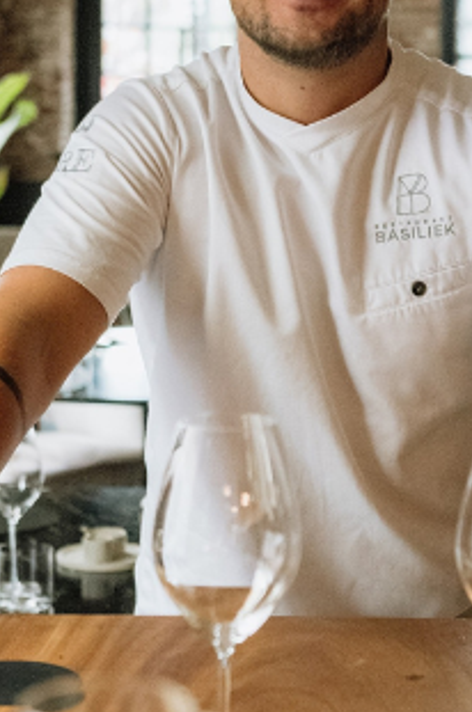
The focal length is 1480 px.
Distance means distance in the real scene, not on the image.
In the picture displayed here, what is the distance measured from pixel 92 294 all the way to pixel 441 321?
15.9 inches

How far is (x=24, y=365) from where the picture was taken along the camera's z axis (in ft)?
4.91

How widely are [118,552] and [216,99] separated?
78cm

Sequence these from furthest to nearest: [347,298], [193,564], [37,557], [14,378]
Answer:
[37,557], [347,298], [14,378], [193,564]

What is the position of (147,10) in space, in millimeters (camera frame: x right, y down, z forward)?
(-463, -1808, 7691)

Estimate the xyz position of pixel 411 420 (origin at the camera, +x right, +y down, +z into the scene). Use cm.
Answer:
(20, 7, 171)

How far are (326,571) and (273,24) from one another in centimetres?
66

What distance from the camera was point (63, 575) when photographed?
224 cm

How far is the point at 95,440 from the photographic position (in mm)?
3903

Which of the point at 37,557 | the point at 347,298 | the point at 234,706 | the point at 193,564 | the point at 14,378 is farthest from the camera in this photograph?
the point at 37,557

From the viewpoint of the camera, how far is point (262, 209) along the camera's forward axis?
1.78 meters

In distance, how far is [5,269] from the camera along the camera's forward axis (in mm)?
1714

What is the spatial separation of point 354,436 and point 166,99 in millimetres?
476

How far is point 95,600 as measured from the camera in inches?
83.9

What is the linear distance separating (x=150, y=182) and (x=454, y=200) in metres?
0.36

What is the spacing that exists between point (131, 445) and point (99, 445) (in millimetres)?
87

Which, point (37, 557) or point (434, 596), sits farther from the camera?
point (37, 557)

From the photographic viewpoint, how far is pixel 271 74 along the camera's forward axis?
1.82m

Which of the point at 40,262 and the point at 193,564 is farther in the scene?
the point at 40,262

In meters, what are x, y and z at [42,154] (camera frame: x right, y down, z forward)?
(-0.97, -1.01, 7.45)

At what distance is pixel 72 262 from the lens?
165cm

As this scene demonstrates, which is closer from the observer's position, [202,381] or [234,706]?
[234,706]

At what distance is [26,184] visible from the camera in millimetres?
7154
